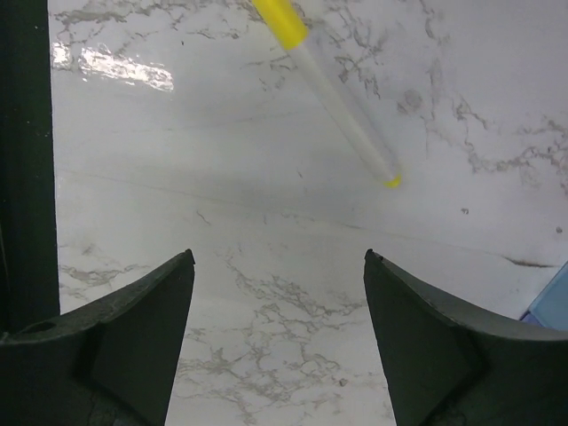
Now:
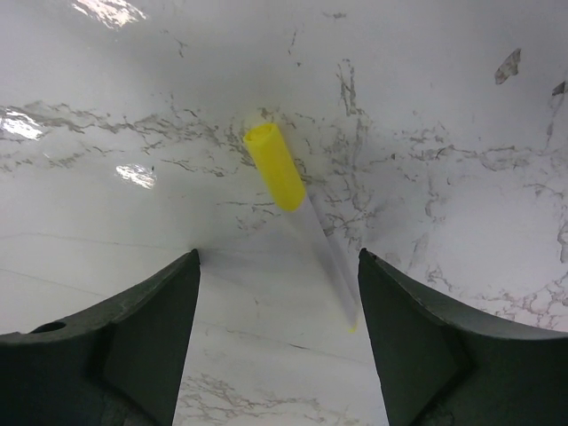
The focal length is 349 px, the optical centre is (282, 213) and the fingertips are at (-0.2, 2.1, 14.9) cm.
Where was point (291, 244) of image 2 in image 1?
[313, 99]
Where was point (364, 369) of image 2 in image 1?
[429, 251]
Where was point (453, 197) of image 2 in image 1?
[449, 10]
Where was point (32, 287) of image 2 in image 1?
[117, 190]
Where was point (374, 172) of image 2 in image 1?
[364, 1]
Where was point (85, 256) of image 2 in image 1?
[151, 148]
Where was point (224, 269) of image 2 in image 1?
[263, 140]
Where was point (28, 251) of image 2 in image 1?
[108, 152]
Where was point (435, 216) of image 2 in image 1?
[438, 36]
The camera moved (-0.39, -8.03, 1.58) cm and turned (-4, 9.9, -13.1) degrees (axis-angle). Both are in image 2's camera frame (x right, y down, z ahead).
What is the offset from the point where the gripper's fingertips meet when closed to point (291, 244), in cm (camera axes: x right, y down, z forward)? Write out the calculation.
Same point in image 1: (313, 99)
Lens distortion: small
With the camera's turn undone = (313, 99) rotated by (4, -9.9, 13.1) degrees = (281, 76)
Shift in y = 76 − 244 = -168 px
Pixels from centre = 76 − 213 = -137 px
Depth = (focal length × move down − pixels from centre × move ahead) / shift = (349 × (-8.03) − (-137) × 1.58) / (-168) = (-2802.47 − (-216.46)) / (-168) = -2586.01 / (-168) = 15.4 cm
Right of the camera = (x − centre x) × depth / focal length = (291 − 282) × 15.4 / 349 = 0.4 cm
Down from the camera = (y − centre y) × depth / focal length = (244 − 213) × 15.4 / 349 = 1.4 cm
Offset = (right, down, depth) − fingertips = (0.4, 1.4, 15.4) − (-0.2, 2.1, 14.9) = (0.6, -0.7, 0.5) cm
If I closed now, would that point be between the fingertips? maybe
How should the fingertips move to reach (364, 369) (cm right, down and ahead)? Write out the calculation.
Same point in image 1: (429, 251)
Lens distortion: small
With the camera's turn undone = (429, 251) rotated by (4, -9.9, 13.1) degrees = (353, 249)
Shift in y = 249 − 369 = -120 px
Pixels from centre = 249 − 213 = 36 px
Depth = (focal length × move down − pixels from centre × move ahead) / shift = (349 × (-8.03) − 36 × 1.58) / (-120) = (-2802.47 − 56.88) / (-120) = -2859.35 / (-120) = 23.8 cm
Right of the camera = (x − centre x) × depth / focal length = (364 − 282) × 23.8 / 349 = 5.6 cm
Down from the camera = (y − centre y) × depth / focal length = (369 − 213) × 23.8 / 349 = 10.6 cm
Offset = (right, down, depth) − fingertips = (5.6, 10.6, 23.8) − (-0.2, 2.1, 14.9) = (5.8, 8.5, 8.9) cm
If I closed now, would that point be between the fingertips? no
